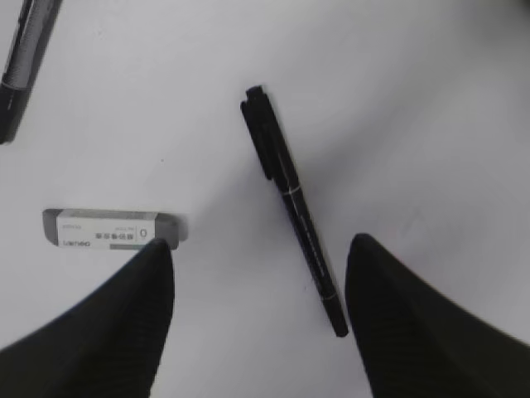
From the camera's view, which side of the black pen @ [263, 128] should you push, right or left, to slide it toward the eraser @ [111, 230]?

Right

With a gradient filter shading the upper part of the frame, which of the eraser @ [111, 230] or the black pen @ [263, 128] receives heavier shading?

The black pen

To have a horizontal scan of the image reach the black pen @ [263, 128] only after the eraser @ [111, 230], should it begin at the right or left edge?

Left

